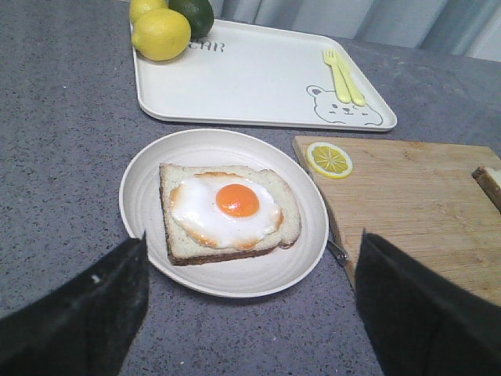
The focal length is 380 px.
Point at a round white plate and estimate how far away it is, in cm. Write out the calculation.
Position in the image: (264, 274)
Edges: (122, 179), (324, 247)
Size in the image = sqrt((324 - 122)^2 + (247 - 179)^2) = 213 px
True size: about 19.1 cm
Distance = focal length * true size / size in the image = 380 * 19.1 / 213 = 34.1 cm
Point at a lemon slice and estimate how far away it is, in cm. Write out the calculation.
Position in the image: (326, 157)
Edges: (306, 149), (351, 171)
Size in the image = sqrt((351 - 306)^2 + (171 - 149)^2) = 50 px
True size: about 5.8 cm
Distance = focal length * true size / size in the image = 380 * 5.8 / 50 = 44.1 cm
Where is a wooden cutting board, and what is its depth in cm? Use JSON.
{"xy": [412, 193], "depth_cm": 45.7}
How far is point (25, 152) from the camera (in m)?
0.365
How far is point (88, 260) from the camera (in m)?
0.308
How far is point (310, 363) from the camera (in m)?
0.298
